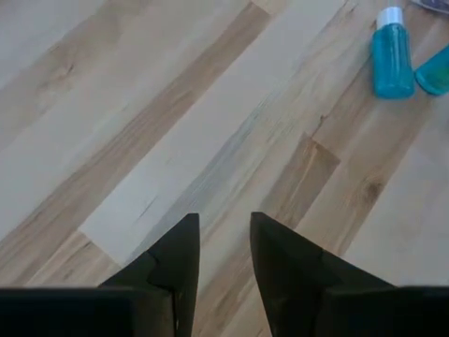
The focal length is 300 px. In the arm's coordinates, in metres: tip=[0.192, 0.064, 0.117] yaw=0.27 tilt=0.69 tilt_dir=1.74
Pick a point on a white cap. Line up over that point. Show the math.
White cap: at (390, 17)
Spot straight below the gripper: (199, 252)
Offset right in the picture ≈ 0.183 m
Offset up in the picture ≈ 0.219 m
Picture right, in the arm's axes = (cos(yaw), sin(yaw)) = (cos(0.27), sin(0.27)) = (0.964, 0.267)
Picture up, in the arm's axes = (-sin(yaw), cos(yaw)) = (-0.267, 0.964)
Move = offset right · picture right + offset up · picture up = 0.183 · (0.964, 0.267) + 0.219 · (-0.267, 0.964) = (0.118, 0.260) m
New position = tip + move = (0.192, 0.064) + (0.118, 0.260) = (0.310, 0.324) m
Length of the move = √(0.118² + 0.260²) = 0.286 m
Already lined up (within 0.02 m)? 0.286 ≥ 0.02, so no
